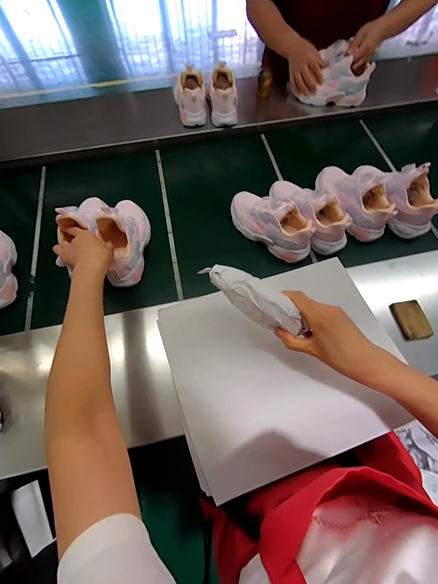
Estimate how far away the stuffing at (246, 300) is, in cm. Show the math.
Opposite edges: (208, 267), (306, 332)
Physical size across the line of sight ~ 15.8 cm
Apparent size = sqrt((306 - 208)**2 + (332 - 267)**2) = 118 px
Focal length ~ 260 px
Depth = focal length * physical size / apparent size = 260 * 15.8 / 118 = 34.8 cm
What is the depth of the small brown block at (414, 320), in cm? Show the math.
Opposite edges: (402, 301), (421, 339)
Physical size across the line of sight ~ 8.1 cm
Apparent size = sqrt((421 - 402)**2 + (339 - 301)**2) = 42 px
Depth = focal length * physical size / apparent size = 260 * 8.1 / 42 = 50.1 cm
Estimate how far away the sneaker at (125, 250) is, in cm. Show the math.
Opposite edges: (119, 201), (136, 284)
Physical size across the line of sight ~ 17.8 cm
Apparent size = sqrt((136 - 119)**2 + (284 - 201)**2) = 85 px
Depth = focal length * physical size / apparent size = 260 * 17.8 / 85 = 54.4 cm
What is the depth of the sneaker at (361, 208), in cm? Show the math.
Opposite edges: (315, 188), (385, 189)
Physical size across the line of sight ~ 16.2 cm
Apparent size = sqrt((385 - 315)**2 + (189 - 188)**2) = 70 px
Depth = focal length * physical size / apparent size = 260 * 16.2 / 70 = 60.2 cm
